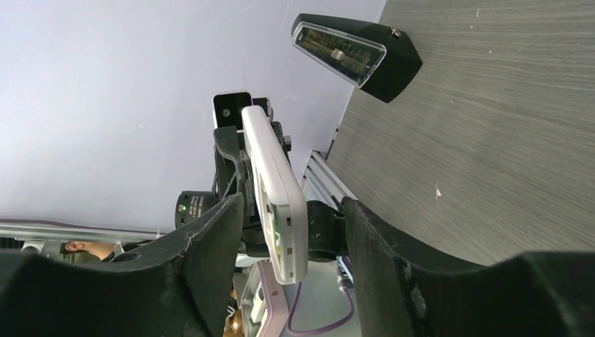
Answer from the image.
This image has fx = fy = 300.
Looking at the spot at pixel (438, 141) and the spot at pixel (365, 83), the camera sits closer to the spot at pixel (438, 141).
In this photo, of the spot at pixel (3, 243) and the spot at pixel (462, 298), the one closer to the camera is the spot at pixel (462, 298).
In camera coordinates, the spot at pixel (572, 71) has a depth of 29 cm.
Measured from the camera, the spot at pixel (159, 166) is 69 cm away.
